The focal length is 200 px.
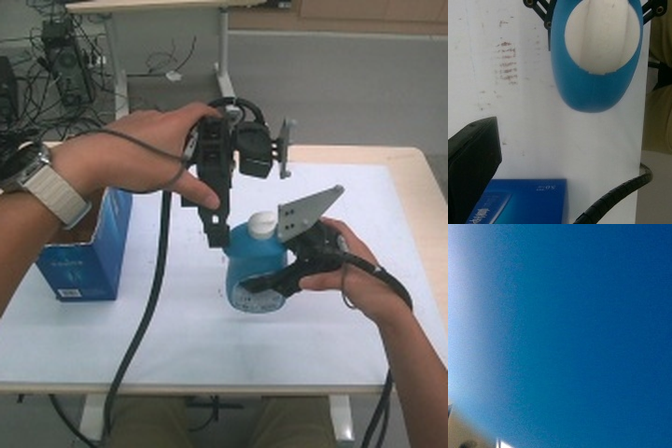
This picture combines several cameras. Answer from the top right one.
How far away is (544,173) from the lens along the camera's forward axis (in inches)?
15.71

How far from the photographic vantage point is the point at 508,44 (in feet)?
1.136

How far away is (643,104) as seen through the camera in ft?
1.149

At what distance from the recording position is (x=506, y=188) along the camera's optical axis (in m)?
0.378

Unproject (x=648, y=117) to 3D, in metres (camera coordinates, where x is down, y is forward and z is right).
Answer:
(0.012, 0.479, 0.213)

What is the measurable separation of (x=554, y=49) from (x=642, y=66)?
276 mm

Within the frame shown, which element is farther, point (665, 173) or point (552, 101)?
point (665, 173)

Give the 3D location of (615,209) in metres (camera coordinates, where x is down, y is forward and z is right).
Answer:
(0.198, 0.405, 0.113)

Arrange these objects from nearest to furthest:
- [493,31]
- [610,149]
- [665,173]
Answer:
[493,31], [610,149], [665,173]

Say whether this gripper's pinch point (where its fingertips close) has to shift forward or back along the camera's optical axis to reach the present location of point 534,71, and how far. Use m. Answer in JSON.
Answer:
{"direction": "forward", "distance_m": 0.240}

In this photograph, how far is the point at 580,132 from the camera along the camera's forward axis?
0.372 m

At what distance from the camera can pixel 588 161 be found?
1.263ft

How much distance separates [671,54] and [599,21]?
1.455 ft

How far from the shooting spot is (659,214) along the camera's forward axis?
3.614 feet

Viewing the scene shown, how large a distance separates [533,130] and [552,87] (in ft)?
0.290

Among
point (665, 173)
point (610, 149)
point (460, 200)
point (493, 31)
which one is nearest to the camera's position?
point (460, 200)

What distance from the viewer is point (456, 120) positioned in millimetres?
389

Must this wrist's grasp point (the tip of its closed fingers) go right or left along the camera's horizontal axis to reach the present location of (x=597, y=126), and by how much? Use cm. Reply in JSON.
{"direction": "right", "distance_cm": 5.4}

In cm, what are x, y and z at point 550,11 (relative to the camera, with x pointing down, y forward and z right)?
(-7.5, 15.1, -0.7)

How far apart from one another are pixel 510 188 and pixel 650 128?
337mm

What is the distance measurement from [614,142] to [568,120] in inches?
3.70

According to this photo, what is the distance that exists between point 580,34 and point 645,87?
29.3cm

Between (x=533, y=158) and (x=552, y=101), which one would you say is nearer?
(x=552, y=101)

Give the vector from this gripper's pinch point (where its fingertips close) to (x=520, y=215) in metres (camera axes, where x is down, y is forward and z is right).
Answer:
(0.149, 0.197, -0.075)

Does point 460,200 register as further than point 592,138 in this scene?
No

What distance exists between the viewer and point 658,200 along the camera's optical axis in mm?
1079

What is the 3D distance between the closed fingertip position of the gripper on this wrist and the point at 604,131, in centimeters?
26.5
